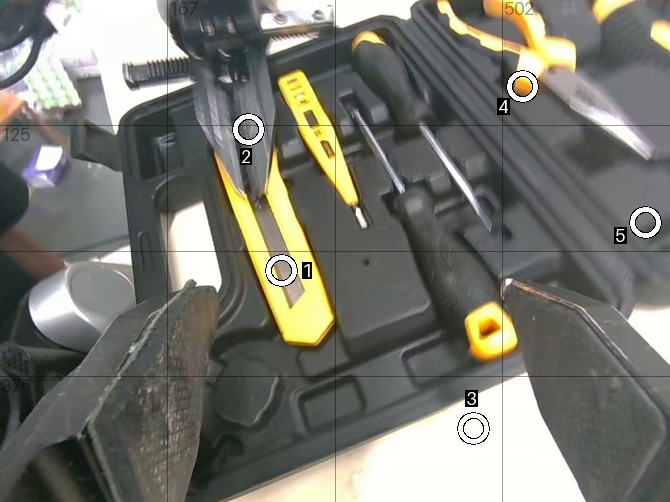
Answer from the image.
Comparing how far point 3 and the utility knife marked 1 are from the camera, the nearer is point 3.
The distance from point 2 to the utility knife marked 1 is 7.9 cm.
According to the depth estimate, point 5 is 17.9 cm from the camera.
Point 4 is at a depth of 22.2 cm.
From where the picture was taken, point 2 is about 21.7 cm away.
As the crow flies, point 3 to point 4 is 17.8 cm.
